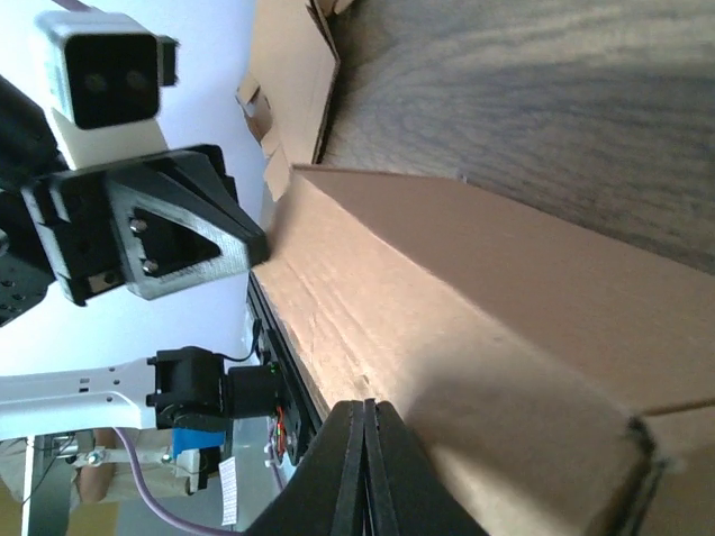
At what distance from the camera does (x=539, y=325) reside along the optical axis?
7.9 centimetres

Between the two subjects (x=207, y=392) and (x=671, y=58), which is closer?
(x=671, y=58)

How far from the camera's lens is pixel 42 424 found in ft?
1.415

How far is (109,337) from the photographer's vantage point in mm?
777

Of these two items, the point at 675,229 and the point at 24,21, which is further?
the point at 24,21

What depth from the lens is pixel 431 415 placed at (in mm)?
88

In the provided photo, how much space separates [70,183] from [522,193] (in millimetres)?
202

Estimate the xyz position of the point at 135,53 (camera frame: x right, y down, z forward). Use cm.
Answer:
(-9.8, -9.5, 19.1)

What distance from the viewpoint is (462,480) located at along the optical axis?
7.6cm

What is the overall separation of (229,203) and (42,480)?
3.546ft

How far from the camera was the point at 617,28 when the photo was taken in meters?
0.156

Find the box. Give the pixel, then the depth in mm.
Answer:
(471,324), 83 mm

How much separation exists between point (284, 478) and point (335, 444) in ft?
1.719

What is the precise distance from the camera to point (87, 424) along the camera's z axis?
449 mm

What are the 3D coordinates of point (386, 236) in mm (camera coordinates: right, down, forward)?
(8, -9, 119)

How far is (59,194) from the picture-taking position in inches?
7.50

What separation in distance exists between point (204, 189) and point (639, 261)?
175 mm

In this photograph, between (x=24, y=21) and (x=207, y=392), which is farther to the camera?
(x=24, y=21)
